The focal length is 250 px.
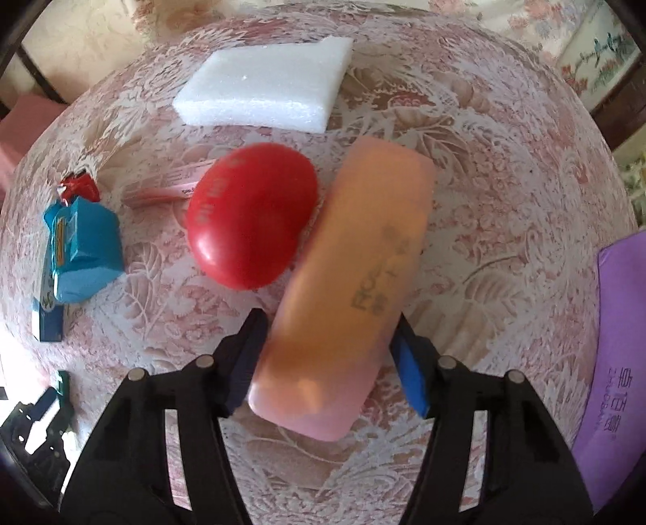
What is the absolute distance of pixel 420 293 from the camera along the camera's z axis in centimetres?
14.1

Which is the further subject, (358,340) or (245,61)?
(245,61)

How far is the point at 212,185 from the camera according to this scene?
9.6cm

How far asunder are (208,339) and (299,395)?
0.08 metres

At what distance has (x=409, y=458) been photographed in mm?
115

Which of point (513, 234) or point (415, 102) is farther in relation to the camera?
point (415, 102)

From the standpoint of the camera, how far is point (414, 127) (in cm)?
17.0

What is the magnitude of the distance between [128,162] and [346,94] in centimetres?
21.5

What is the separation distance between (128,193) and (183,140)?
66mm

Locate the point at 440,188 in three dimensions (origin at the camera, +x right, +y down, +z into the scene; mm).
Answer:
(79, -45, 157)

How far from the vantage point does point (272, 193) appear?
0.10m

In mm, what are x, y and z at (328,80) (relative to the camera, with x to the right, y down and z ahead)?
(1, -123, 146)

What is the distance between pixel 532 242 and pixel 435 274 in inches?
3.89

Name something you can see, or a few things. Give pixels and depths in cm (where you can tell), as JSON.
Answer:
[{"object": "purple container", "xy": [618, 364]}, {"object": "red egg-shaped case", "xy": [252, 216]}, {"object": "white foam block", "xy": [267, 93], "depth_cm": 14.4}, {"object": "pink stick", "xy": [162, 192], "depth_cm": 15.2}, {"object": "long orange case", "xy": [355, 283], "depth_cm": 9.3}]

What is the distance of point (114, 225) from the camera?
0.494ft

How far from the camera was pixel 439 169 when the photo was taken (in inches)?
6.35

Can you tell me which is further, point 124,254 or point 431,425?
point 124,254

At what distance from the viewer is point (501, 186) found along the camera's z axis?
0.16 meters
